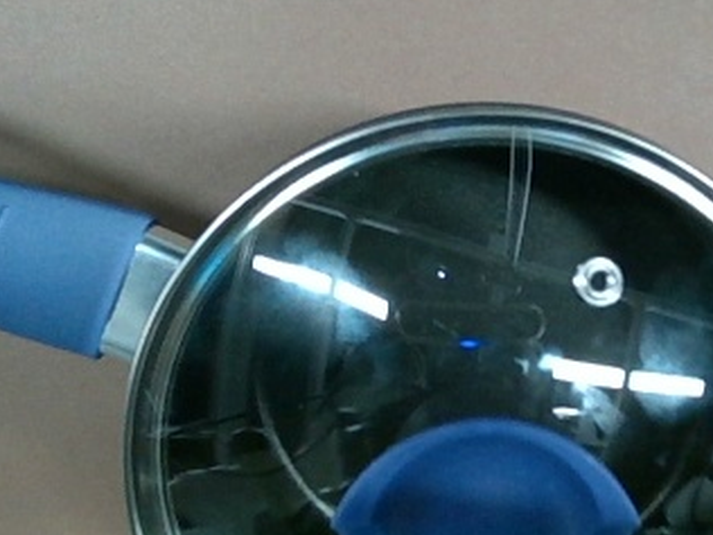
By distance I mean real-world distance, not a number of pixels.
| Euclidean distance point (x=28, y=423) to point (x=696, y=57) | 9.8 in. |
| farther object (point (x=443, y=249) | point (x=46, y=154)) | Point (x=46, y=154). |
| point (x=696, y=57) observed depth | 10.2 in. |
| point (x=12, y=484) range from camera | 12.4 in. |
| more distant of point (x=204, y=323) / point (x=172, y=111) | Point (x=172, y=111). |
